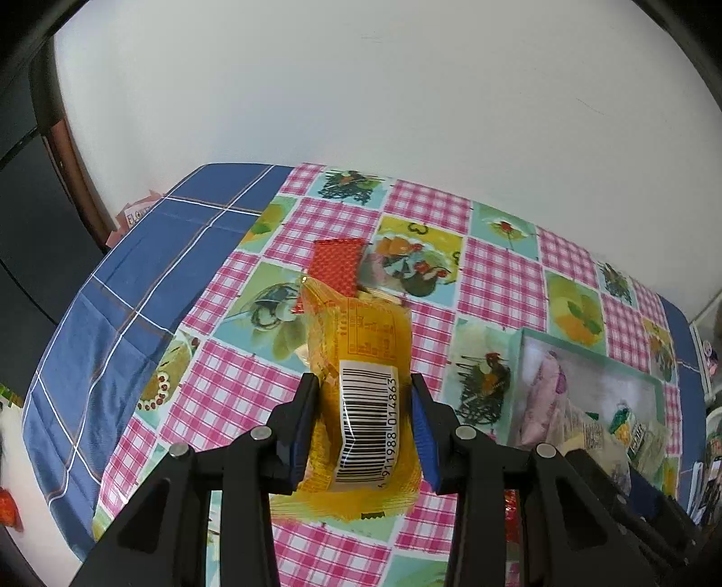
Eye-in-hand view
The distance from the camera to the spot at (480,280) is 317 millimetres.
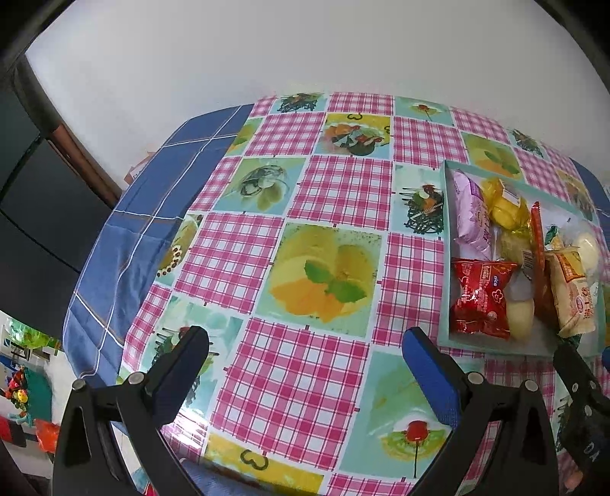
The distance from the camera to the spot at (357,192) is 282 millimetres.
